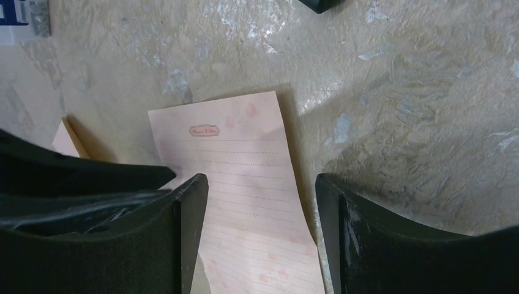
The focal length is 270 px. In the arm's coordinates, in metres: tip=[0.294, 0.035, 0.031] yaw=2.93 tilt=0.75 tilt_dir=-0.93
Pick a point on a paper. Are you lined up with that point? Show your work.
Paper: pixel (220, 137)
Spot straight below the gripper: (284, 180)
Gap right in the image ≈ -0.050 m
Gap up in the image ≈ 0.021 m
Image right, in the arm's axes = (cos(yaw), sin(yaw)) = (cos(2.93), sin(2.93)) = (-0.978, 0.210)
Image up, in the arm's axes = (-sin(yaw), cos(yaw)) = (-0.210, -0.978)
Move = gap right × image right + gap up × image up = -0.050 × (-0.978, 0.210) + 0.021 × (-0.210, -0.978) = (0.044, -0.031) m
Goal = tip + move = (0.294, 0.035) + (0.044, -0.031) = (0.338, 0.004) m
Length of the move = √(0.044² + (-0.031)²) = 0.054 m
Lined up (within 0.02 m)? 0.054 ≥ 0.02, so no
